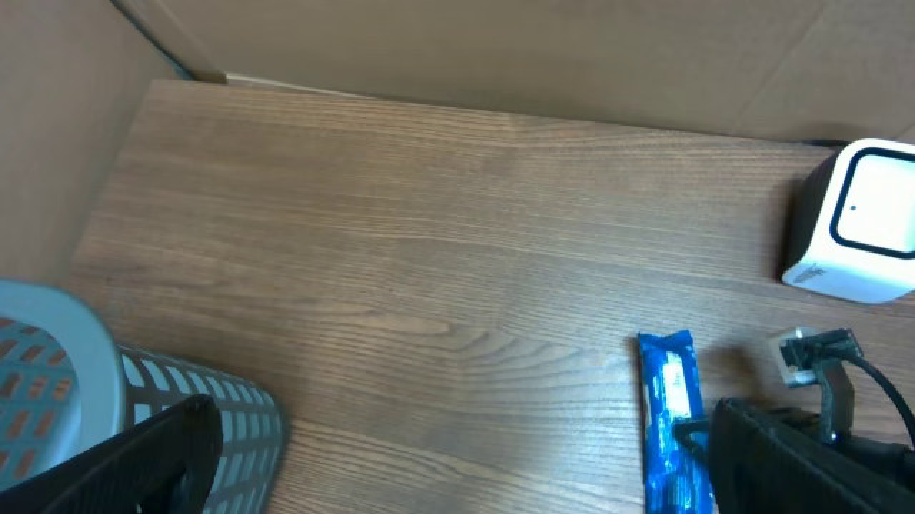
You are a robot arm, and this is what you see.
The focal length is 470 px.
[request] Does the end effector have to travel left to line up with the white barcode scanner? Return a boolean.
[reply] False
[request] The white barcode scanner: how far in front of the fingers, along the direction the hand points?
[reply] The white barcode scanner: 29.3 centimeters.
